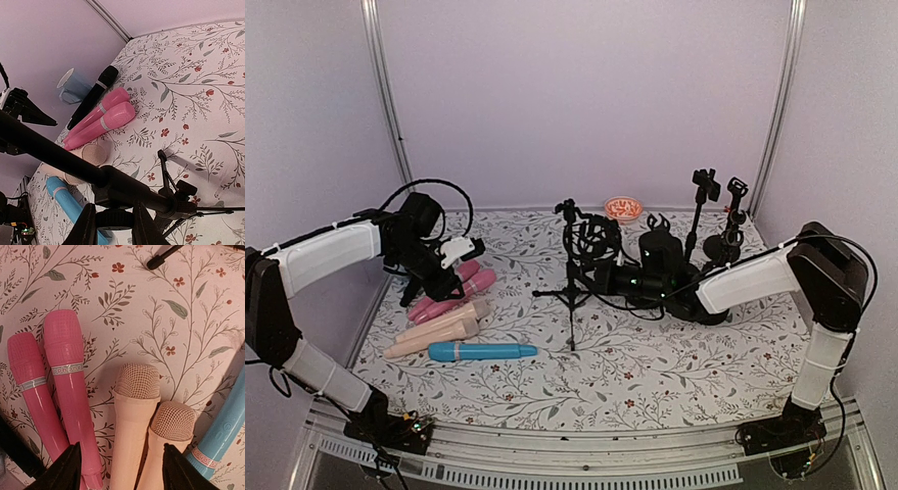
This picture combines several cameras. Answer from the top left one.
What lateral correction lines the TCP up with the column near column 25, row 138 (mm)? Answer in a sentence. With respect to the gripper tips, the lateral displacement of the column near column 25, row 138 is 36 mm to the left.
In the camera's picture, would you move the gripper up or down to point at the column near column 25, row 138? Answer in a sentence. To point straight at the column near column 25, row 138, the robot's hand shifts in its camera picture up.
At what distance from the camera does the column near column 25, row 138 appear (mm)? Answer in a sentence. From the viewpoint of this photo, the column near column 25, row 138 is 64 mm away.
